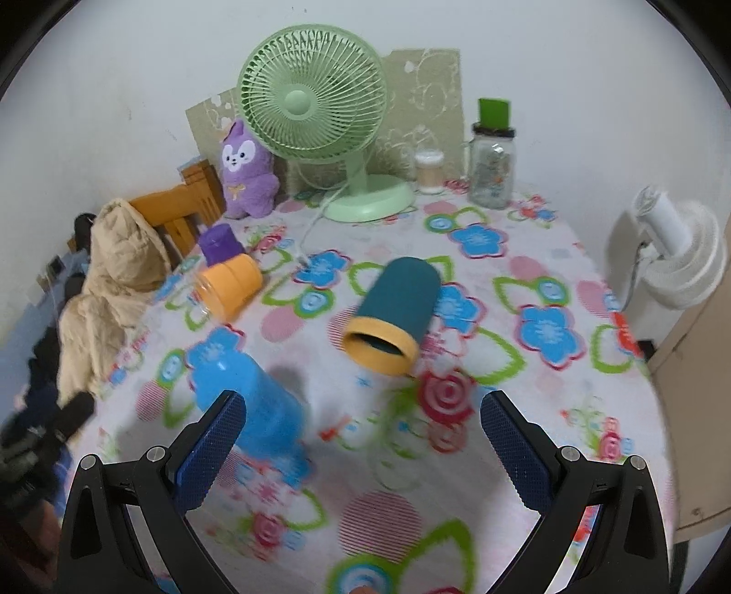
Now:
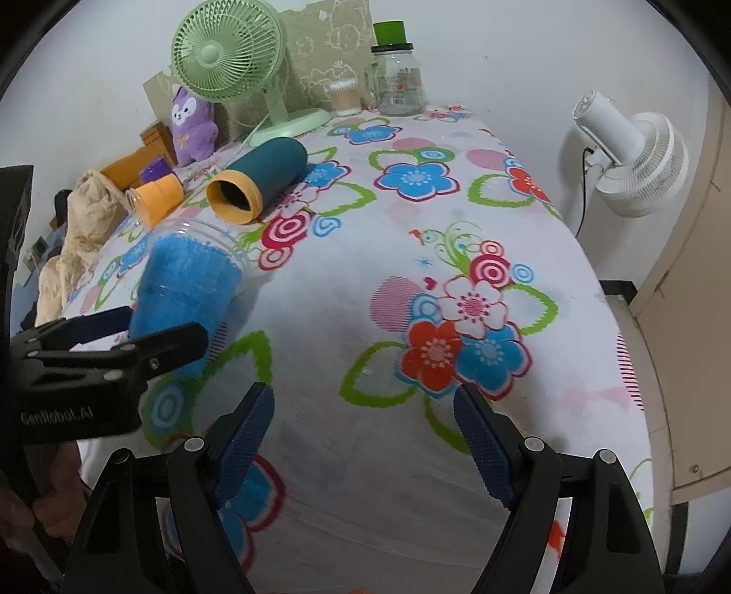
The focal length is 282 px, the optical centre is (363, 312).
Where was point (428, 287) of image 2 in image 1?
hidden
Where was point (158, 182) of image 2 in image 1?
[230, 265]
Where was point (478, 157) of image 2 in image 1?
[586, 295]
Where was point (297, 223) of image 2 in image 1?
[456, 389]
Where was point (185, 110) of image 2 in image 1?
[242, 155]
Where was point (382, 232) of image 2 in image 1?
[540, 413]
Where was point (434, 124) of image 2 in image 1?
[531, 230]
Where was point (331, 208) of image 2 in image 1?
[486, 372]
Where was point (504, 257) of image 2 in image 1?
[618, 432]
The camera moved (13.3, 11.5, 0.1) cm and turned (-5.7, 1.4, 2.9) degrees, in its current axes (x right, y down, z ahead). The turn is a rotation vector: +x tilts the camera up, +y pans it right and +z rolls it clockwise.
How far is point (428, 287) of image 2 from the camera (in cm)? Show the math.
Same point in image 1: hidden, so can't triangulate
Estimated depth ≈ 16.3 cm
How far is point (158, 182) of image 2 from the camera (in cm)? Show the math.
Same point in image 1: (230, 265)
Lens distortion: too large to triangulate
Estimated depth ≈ 29.9 cm
